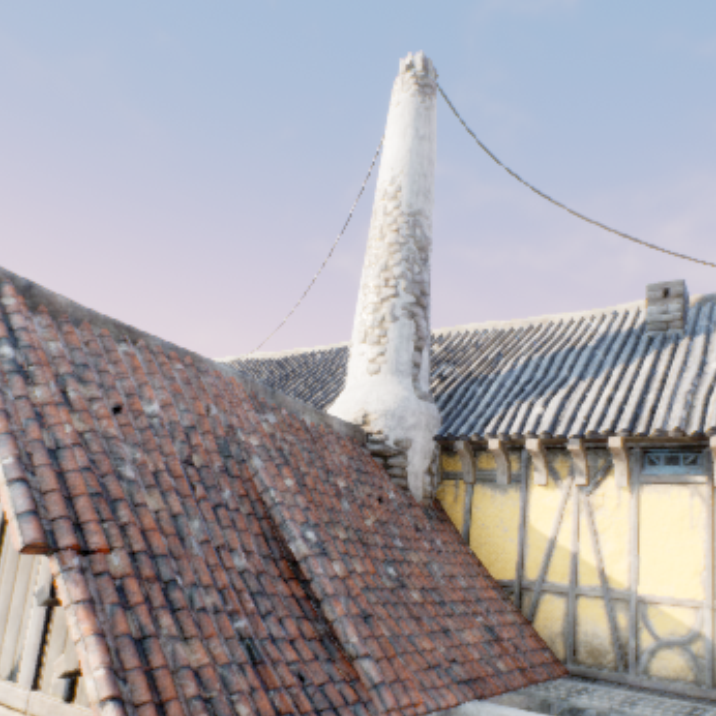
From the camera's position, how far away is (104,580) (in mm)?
3408

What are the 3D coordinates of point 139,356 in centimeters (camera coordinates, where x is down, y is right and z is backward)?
(2, -191, -579)

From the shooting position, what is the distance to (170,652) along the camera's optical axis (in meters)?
3.42

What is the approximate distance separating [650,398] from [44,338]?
7.01 m

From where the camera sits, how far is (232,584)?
441cm

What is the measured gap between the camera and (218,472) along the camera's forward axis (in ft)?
17.6

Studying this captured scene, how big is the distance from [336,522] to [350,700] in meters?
2.38

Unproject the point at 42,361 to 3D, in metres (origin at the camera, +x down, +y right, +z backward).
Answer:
(0.04, -2.20, -4.59)

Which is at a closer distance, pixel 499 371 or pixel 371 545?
pixel 371 545

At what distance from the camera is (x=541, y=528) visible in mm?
8539

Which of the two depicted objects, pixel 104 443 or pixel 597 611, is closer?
pixel 104 443

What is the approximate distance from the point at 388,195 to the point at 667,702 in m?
7.70

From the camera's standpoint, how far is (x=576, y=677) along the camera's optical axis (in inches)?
303

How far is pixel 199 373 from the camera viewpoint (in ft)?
21.1

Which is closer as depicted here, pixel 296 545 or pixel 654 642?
pixel 296 545

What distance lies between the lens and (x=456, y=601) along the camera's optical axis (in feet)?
23.5

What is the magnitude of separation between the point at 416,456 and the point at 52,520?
6.03m

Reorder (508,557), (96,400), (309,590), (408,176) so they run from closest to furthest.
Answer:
(96,400) < (309,590) < (508,557) < (408,176)

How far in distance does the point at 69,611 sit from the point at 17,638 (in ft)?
2.74

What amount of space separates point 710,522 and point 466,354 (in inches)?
208

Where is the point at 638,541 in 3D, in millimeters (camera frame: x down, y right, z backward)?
(2241, 3387, -7854)

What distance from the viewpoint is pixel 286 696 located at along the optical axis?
150 inches

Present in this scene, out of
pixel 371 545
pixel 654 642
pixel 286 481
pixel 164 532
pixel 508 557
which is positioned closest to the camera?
pixel 164 532
